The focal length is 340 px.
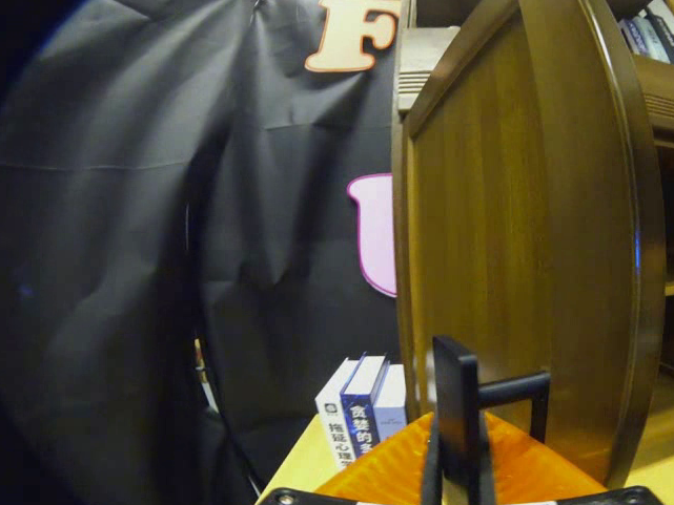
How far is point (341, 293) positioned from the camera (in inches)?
29.01

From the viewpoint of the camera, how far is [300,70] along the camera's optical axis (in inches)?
28.33

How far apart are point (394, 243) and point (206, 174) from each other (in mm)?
453

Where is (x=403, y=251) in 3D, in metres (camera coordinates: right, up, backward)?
(0.065, 0.001, -0.326)

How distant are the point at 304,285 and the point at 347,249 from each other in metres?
0.13

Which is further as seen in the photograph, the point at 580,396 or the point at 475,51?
the point at 475,51

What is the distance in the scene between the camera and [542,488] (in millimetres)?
57

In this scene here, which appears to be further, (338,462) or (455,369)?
(338,462)

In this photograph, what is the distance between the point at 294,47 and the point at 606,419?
946 mm

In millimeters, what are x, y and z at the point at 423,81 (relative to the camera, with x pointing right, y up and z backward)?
(76, 210, -311)

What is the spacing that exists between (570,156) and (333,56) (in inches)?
31.98

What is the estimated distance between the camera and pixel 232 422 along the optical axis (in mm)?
623

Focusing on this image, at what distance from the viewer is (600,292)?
7.3 centimetres

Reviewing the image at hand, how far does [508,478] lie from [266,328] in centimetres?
66.5

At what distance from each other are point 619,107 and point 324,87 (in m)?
0.78

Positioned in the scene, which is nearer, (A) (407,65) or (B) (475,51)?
(B) (475,51)

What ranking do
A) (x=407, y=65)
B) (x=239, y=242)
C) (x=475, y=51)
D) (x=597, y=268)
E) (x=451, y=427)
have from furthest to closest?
(x=239, y=242) > (x=407, y=65) > (x=475, y=51) > (x=451, y=427) > (x=597, y=268)

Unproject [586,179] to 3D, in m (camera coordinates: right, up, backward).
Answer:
(0.072, 0.027, -0.077)

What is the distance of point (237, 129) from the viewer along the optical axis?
2.200 ft

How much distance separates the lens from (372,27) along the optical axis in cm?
69.5

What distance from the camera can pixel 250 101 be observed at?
0.70 metres

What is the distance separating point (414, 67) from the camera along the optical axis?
0.32 metres

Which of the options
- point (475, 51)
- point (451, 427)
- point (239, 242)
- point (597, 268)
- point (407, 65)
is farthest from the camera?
point (239, 242)
